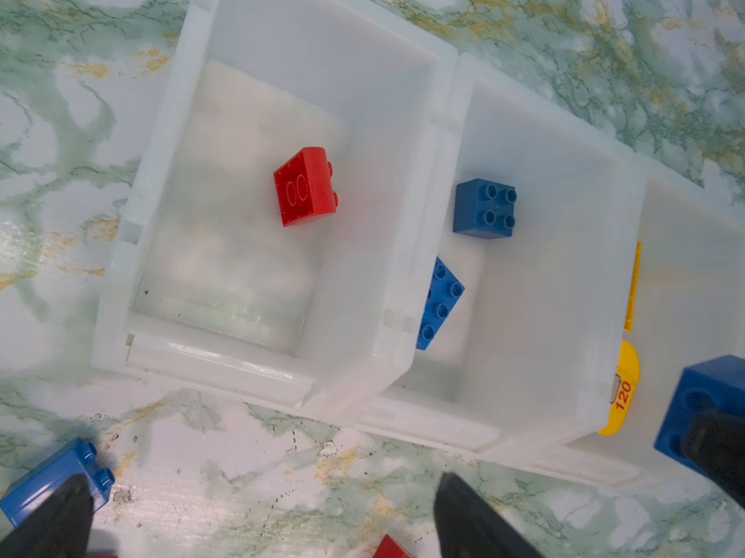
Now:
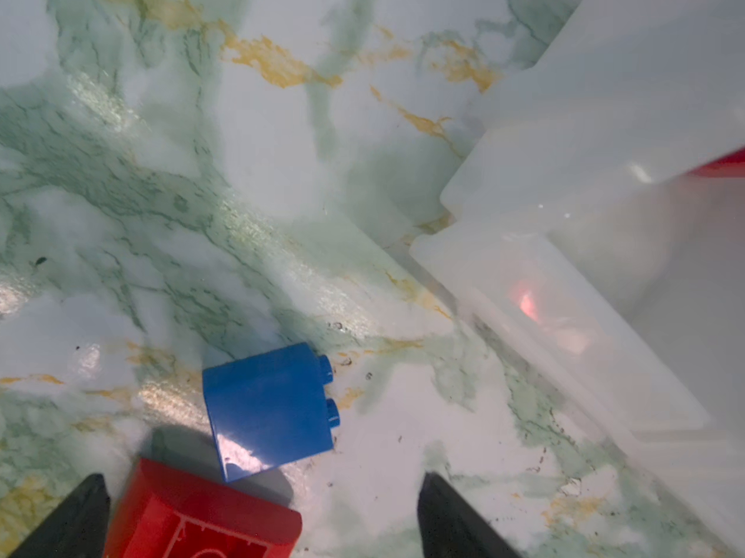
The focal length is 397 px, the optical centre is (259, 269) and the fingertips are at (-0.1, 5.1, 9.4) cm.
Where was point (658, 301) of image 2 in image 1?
[314, 308]
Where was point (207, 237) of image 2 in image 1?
out of view
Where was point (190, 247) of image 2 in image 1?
out of view
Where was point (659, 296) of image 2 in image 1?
[314, 304]
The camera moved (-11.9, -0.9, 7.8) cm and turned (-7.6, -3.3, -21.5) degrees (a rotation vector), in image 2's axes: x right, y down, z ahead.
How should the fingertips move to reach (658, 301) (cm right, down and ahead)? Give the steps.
In image 1: (314, 308)
Lens distortion: small
Without the rotation = (314, 308) rotated by (7.6, 3.3, 21.5) degrees = (328, 278)
Disparity in x = 328 - 658 = -330 px
Pixels from centre = 328 - 259 = 69 px
Depth = (focal length · move right - pixels from centre · move ahead) / disparity = (397 · (-11.9) - 69 · 7.8) / (-330) = (-4724.3 - 538.2) / (-330) = -5262.5 / (-330) = 15.9 cm
Right of the camera = (x - centre x) · depth / focal length = (658 - 259) · 15.9 / 397 = 16.0 cm
Down from the camera = (y - centre y) · depth / focal length = (301 - 269) · 15.9 / 397 = 1.3 cm
Offset = (right, down, depth) - fingertips = (16.0, 1.3, 15.9) - (-0.1, 5.1, 9.4) = (16.1, -3.8, 6.5) cm
Would closing now pinch that exact spot? no
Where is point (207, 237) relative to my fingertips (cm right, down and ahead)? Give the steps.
In image 1: out of view, so can't triangulate
Depth by eye ≈ 13.1 cm
Right of the camera = (x - centre x) · depth / focal length = (207 - 259) · 13.1 / 397 = -1.7 cm
Down from the camera = (y - centre y) · depth / focal length = (237 - 269) · 13.1 / 397 = -1.1 cm
Offset = (right, down, depth) - fingertips = (-1.7, -1.1, 13.1) - (-0.1, 5.1, 9.4) = (-1.6, -6.2, 3.7) cm
Would closing now pinch that exact spot? no
